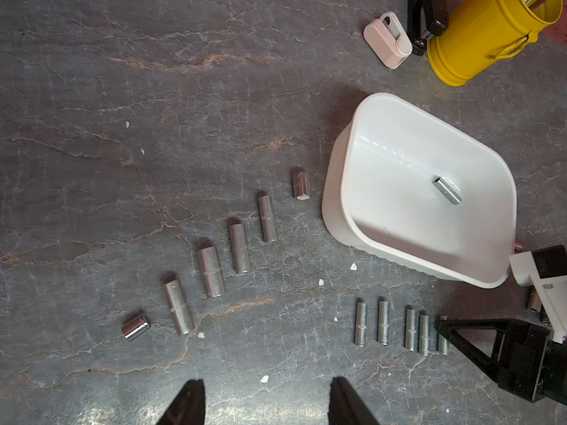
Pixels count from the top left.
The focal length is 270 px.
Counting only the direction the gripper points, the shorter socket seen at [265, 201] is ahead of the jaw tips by 21.8 centimeters.
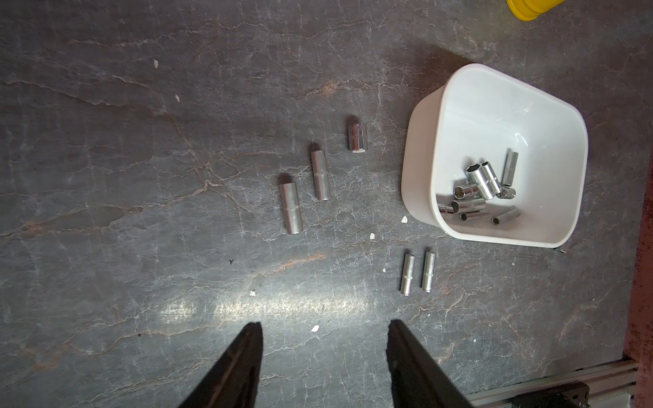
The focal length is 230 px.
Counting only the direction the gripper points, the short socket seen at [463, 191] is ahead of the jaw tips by 20.5 centimeters.
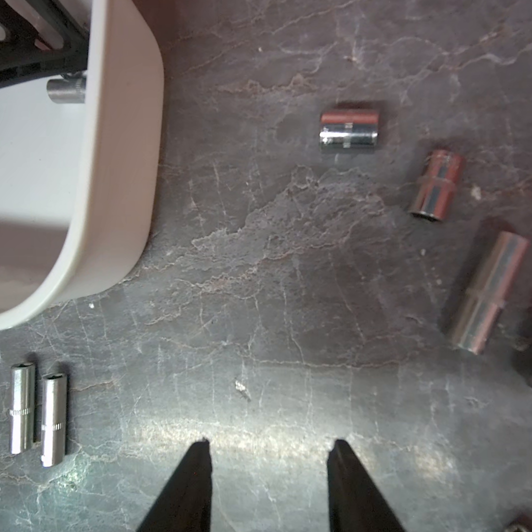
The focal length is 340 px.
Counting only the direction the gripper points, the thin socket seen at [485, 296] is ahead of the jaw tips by 5.7 centimeters.
